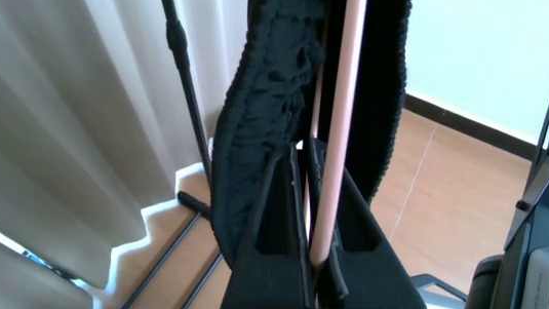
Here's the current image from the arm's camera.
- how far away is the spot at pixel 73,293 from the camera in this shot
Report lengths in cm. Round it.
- Around 95 centimetres.
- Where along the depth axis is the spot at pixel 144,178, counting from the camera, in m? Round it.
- 1.09 metres.
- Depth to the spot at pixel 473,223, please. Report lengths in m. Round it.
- 1.26 metres, roughly.
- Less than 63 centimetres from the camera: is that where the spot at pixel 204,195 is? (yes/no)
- No
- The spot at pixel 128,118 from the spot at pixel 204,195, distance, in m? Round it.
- ~0.49 metres
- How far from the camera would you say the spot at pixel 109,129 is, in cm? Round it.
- Roughly 88 centimetres.
